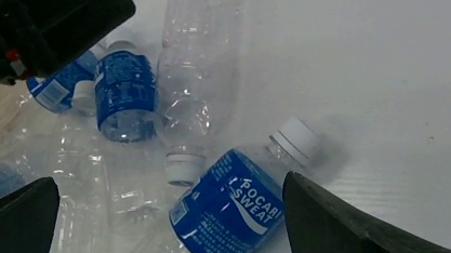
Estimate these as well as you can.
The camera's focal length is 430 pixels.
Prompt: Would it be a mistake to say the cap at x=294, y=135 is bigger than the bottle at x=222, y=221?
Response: yes

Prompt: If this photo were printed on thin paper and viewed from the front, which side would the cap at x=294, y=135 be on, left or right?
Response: right

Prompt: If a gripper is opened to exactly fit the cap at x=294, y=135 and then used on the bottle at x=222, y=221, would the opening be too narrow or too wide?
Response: too narrow

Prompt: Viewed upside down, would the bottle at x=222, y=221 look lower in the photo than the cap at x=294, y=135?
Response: no

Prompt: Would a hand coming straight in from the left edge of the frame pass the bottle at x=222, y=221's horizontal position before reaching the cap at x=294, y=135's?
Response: yes

